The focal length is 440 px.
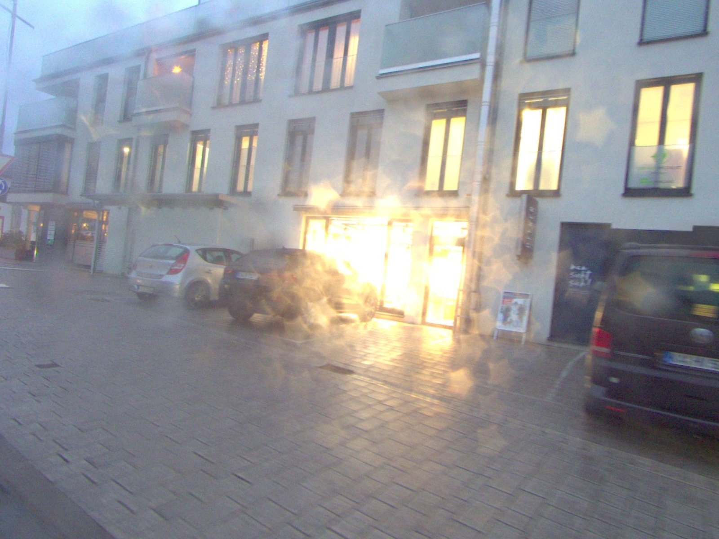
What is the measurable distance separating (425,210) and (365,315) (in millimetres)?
3194

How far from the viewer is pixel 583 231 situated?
9944 millimetres

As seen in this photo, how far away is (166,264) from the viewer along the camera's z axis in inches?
389

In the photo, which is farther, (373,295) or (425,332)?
(373,295)

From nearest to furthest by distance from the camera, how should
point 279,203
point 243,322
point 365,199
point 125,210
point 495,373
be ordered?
point 495,373 < point 243,322 < point 365,199 < point 279,203 < point 125,210

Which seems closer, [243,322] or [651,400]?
[651,400]

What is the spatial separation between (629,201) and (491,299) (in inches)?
143

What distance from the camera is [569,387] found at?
6058mm

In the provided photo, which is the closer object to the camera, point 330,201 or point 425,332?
point 425,332

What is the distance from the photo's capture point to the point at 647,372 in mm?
4106

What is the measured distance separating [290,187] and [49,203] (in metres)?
14.7

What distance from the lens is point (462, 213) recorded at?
1111cm

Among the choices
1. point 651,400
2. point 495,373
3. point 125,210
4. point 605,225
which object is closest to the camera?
point 651,400

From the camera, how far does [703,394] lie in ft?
12.6

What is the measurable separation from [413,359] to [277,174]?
9.80 meters

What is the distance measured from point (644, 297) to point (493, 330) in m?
6.64

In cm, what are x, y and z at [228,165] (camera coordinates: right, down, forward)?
(-468, -360, 1624)

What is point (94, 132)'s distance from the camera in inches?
841

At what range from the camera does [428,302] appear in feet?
38.9

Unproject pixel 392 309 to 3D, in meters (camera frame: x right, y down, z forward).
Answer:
(0.94, 1.09, 12.47)

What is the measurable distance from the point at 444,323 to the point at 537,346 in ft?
12.0

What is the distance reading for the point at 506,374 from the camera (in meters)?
6.42

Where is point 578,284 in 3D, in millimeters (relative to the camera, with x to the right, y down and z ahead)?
(4991, 332, 9937)
